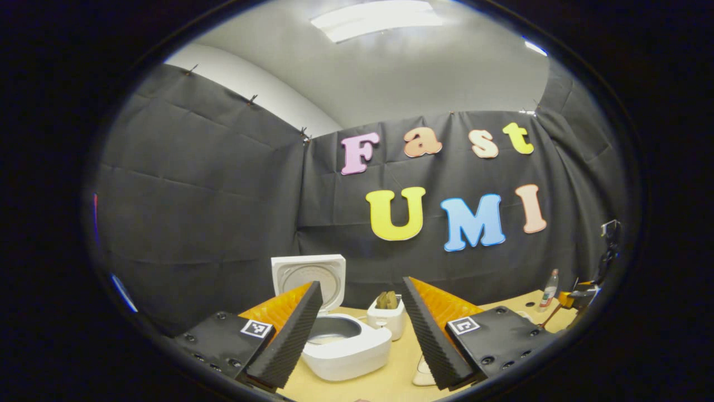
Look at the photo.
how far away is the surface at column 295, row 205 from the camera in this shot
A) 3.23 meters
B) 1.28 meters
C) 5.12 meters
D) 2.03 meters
B) 1.28 meters
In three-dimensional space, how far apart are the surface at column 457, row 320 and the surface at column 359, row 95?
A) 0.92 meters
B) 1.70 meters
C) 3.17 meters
C) 3.17 meters
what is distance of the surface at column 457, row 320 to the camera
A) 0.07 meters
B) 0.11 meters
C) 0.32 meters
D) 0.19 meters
A) 0.07 meters
